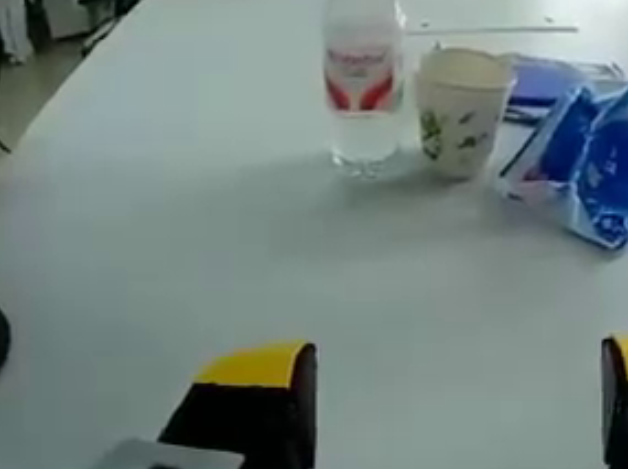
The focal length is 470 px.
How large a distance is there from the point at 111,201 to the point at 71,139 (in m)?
0.138

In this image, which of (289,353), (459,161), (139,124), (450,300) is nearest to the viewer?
(289,353)

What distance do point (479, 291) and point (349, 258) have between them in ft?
0.270

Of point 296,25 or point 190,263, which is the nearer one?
point 190,263

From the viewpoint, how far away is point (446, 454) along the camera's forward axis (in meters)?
0.195

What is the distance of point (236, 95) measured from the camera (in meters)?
0.469

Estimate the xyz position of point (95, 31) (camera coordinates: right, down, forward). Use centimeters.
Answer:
(-166.4, -128.5, 285.5)

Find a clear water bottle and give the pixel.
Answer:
[364, 69]

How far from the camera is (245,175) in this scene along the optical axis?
1.205 feet

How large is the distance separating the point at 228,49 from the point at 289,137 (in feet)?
0.802

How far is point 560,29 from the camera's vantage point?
1.795 ft

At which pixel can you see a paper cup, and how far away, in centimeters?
[461, 111], 28.9 centimeters

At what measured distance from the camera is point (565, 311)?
0.775 ft

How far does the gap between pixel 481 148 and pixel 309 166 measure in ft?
0.441

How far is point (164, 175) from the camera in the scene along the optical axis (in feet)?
1.240

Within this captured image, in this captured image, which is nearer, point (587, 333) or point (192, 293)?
point (587, 333)

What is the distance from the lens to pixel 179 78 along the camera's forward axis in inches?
20.30

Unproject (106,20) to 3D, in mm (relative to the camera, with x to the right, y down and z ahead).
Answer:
(-1563, -1344, 2807)

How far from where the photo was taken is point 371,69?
0.273 meters
